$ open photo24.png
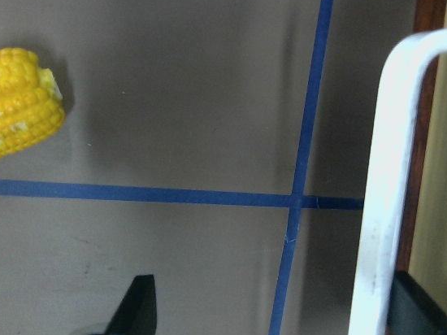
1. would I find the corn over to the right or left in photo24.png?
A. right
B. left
B
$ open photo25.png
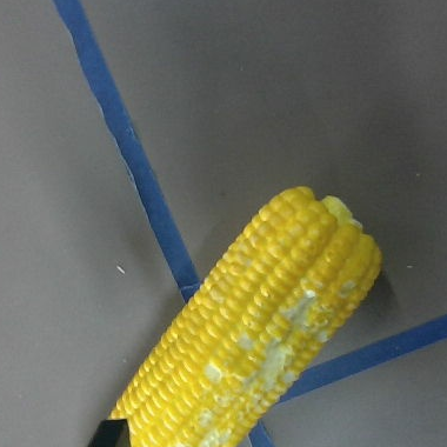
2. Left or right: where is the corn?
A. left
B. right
B
